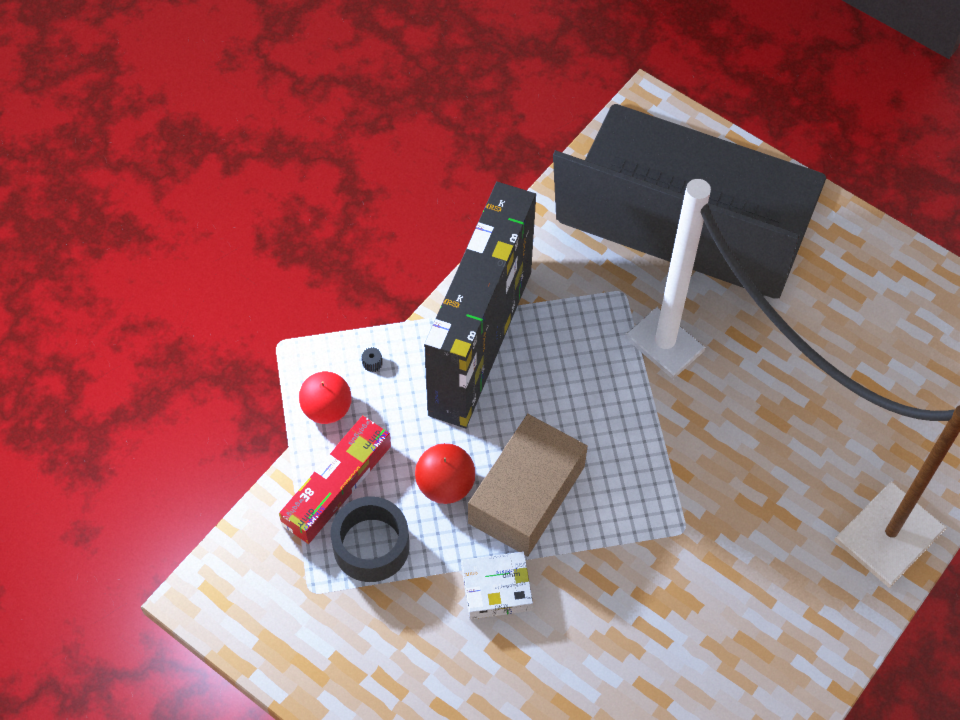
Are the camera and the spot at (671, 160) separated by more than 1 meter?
yes
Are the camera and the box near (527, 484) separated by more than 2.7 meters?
no
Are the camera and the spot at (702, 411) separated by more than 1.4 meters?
yes
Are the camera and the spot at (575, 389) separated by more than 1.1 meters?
yes
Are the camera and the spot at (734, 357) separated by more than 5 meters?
no
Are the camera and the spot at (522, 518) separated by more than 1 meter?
yes
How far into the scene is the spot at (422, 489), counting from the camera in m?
2.09
